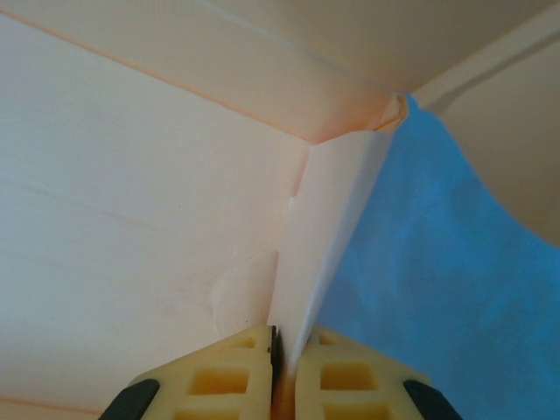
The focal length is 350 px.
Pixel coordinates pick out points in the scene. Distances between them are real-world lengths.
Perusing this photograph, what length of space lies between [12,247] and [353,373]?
3.79 inches

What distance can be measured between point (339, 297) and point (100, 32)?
4.24 inches

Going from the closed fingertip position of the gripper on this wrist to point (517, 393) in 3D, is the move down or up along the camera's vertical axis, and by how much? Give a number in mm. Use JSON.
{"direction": "down", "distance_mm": 36}

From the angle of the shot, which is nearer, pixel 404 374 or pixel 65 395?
pixel 404 374

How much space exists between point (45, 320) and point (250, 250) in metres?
0.063

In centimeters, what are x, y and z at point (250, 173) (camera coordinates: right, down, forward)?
(-0.9, -1.3, 10.8)

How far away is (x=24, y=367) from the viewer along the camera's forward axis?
0.330 feet

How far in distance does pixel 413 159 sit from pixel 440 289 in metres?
0.049

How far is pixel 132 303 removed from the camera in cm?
10.3

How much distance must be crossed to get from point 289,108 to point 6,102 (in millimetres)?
78

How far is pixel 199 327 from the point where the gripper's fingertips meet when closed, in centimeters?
3.0

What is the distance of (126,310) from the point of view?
0.103 m

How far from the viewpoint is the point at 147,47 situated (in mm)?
96

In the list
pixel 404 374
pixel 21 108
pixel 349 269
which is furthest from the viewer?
pixel 349 269

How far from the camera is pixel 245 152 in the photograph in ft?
0.352

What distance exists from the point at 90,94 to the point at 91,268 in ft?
0.164

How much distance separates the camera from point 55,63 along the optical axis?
0.309ft

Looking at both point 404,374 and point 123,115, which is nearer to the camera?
point 404,374

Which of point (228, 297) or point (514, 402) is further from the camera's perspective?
point (514, 402)

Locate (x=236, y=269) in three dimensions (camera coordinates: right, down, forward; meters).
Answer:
(-0.014, 0.018, 0.108)

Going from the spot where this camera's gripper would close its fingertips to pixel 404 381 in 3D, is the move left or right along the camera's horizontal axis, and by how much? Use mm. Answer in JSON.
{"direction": "right", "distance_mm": 22}

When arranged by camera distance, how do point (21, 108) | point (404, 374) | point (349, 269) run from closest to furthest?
point (404, 374) → point (21, 108) → point (349, 269)

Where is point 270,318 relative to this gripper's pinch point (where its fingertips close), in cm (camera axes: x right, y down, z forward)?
(-0.4, -0.3, 1.3)

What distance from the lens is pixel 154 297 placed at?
10.4 cm

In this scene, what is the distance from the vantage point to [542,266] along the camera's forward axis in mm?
135

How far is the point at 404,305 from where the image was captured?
0.123 metres

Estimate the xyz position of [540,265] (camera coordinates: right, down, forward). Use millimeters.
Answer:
(103, 20, 134)
